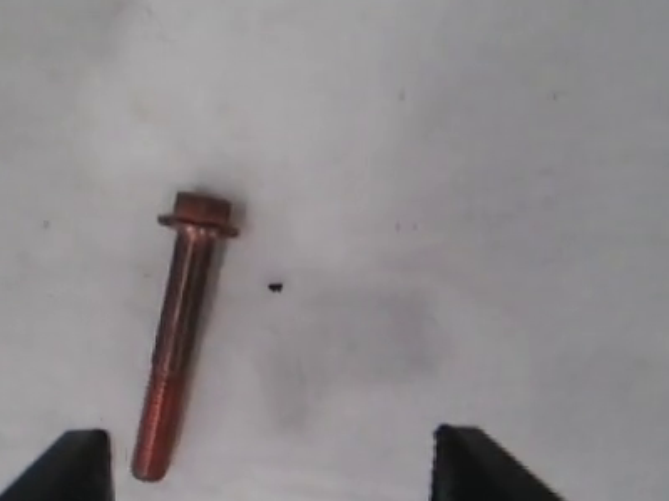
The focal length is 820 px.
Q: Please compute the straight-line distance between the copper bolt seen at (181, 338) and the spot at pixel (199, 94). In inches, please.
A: ~2.5 inches.
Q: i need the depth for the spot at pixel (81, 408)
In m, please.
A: ~0.211 meters.
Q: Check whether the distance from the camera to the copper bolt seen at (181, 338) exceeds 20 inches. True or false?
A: False.
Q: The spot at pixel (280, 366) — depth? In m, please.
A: ~0.212 meters.
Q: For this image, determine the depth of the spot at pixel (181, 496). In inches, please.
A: ~8.3 inches.
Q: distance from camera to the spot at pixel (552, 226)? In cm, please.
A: ~21.3 centimeters.
